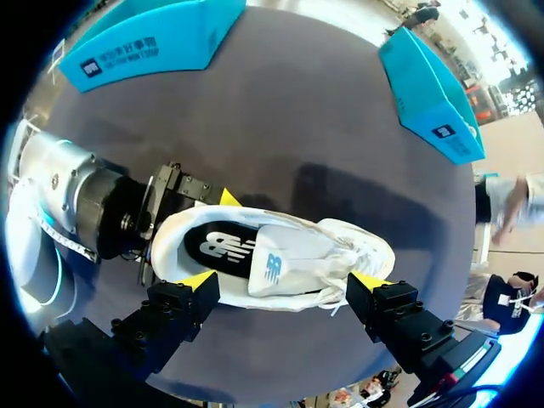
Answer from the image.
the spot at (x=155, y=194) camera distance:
139 millimeters.
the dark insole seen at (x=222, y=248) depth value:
173 millimeters.
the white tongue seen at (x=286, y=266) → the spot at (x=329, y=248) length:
41 millimeters.
